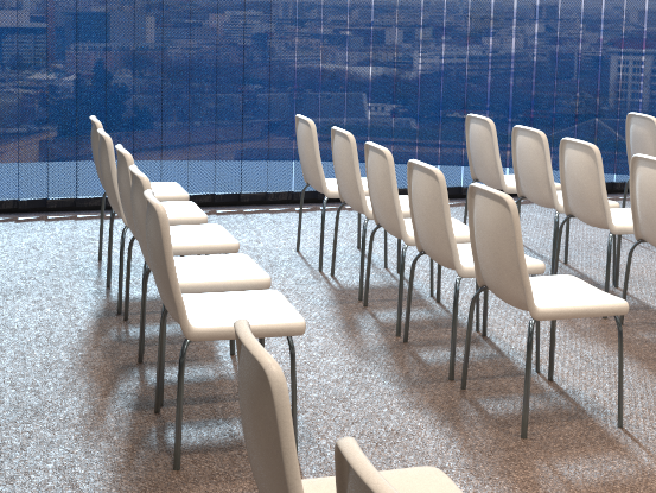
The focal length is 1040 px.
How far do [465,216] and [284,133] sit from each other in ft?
5.69

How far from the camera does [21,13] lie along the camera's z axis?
23.4ft

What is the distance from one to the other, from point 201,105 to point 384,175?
9.99ft

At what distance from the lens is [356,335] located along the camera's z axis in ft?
16.6

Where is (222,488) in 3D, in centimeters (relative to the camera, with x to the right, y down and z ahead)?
(-34, 78, 349)

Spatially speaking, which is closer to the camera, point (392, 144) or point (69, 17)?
point (69, 17)

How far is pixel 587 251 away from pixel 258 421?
5170 millimetres

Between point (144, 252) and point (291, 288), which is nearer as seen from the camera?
point (144, 252)

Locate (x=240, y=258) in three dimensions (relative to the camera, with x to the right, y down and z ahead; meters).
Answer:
(-0.38, 0.05, 4.53)

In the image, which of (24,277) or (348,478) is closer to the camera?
(348,478)

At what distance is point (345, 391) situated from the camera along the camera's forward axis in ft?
14.3

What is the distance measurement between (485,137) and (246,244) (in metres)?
1.70

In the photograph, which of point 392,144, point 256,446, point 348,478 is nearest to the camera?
point 348,478

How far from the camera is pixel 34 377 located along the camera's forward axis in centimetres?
440

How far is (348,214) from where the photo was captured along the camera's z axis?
787 centimetres

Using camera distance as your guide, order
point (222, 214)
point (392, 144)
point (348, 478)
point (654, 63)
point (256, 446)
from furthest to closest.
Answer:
1. point (654, 63)
2. point (392, 144)
3. point (222, 214)
4. point (256, 446)
5. point (348, 478)

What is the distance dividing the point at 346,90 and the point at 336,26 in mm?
503

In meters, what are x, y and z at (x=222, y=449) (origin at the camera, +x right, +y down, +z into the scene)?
(-0.37, 0.71, 3.78)

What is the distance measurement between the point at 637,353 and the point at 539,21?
4.14 metres

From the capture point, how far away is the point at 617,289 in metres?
6.03

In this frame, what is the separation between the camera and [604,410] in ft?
13.9

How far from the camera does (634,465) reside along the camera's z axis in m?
3.77

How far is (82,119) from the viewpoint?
24.4 feet
